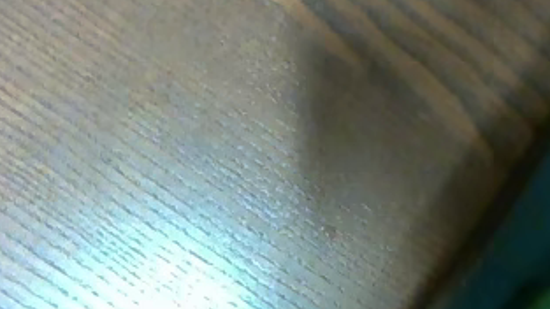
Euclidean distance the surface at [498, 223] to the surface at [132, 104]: 14.2 cm
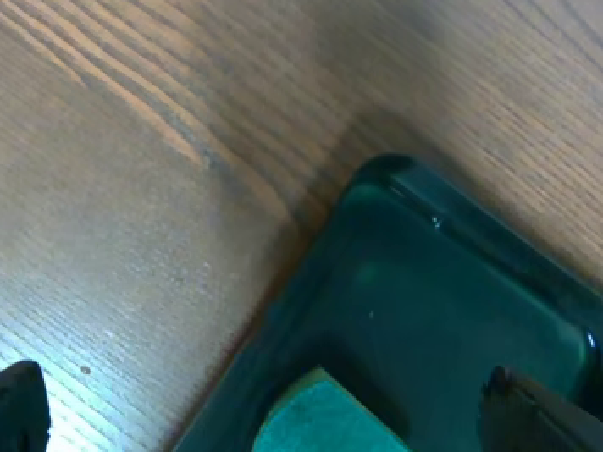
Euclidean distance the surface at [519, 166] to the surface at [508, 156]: 0.9 cm
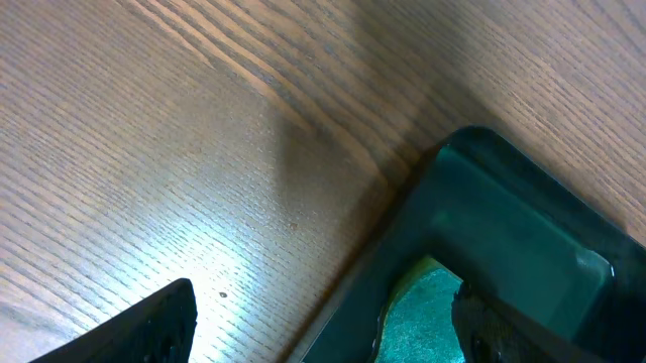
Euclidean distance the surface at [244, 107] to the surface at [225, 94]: 1.4 cm
